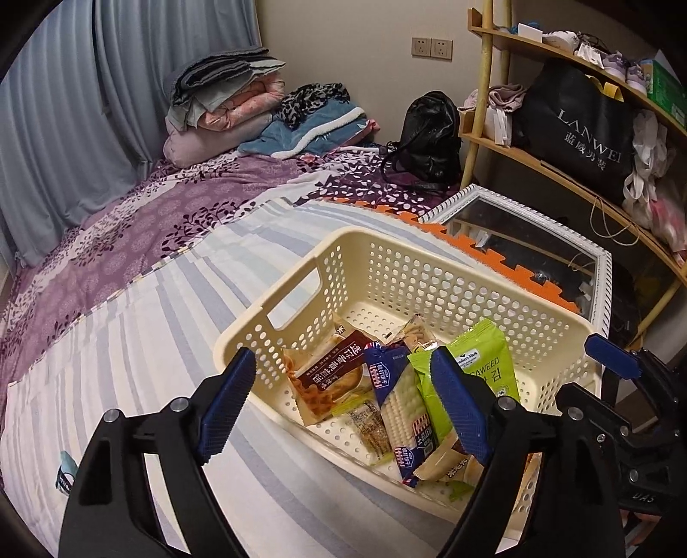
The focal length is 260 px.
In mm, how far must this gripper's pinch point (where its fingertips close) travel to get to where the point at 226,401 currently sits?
66

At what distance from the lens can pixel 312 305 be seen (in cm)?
25.6

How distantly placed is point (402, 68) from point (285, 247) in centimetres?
92.1

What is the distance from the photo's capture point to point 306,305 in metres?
0.25

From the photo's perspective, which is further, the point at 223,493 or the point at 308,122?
the point at 308,122

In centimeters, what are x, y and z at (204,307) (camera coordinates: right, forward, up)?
(-20.0, 35.0, -3.7)

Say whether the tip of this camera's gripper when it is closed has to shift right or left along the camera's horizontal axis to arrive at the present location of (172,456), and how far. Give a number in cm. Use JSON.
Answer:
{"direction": "left", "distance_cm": 4.3}

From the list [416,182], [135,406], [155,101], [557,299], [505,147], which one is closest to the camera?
[135,406]

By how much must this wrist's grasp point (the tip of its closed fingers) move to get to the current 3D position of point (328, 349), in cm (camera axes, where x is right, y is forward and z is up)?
(-1.0, 8.0, -2.1)

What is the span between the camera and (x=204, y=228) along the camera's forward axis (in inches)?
25.89

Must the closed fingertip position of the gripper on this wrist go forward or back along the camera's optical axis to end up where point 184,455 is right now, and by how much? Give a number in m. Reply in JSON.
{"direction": "back", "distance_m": 0.083}

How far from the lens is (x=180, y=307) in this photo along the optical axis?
35.8 centimetres

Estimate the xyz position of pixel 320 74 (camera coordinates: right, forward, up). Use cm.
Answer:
(-10.0, 103.8, 105.5)

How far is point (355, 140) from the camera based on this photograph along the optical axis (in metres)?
1.04

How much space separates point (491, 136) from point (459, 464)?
697 millimetres

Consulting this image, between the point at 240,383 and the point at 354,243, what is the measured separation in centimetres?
20.4

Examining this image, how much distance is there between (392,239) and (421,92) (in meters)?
0.92

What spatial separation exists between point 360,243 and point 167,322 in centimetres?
30.7

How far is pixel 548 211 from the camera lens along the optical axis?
0.68 metres

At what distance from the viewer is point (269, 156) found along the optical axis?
99.5 centimetres

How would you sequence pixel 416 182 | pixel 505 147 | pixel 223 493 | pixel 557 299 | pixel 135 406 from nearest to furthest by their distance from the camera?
pixel 223 493 → pixel 135 406 → pixel 557 299 → pixel 505 147 → pixel 416 182

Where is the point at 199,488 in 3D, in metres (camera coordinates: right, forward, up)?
(-0.032, 0.039, -0.047)

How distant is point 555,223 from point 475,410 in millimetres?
608

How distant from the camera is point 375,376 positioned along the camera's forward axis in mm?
186

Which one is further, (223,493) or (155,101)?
(155,101)

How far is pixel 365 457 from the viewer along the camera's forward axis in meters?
0.20
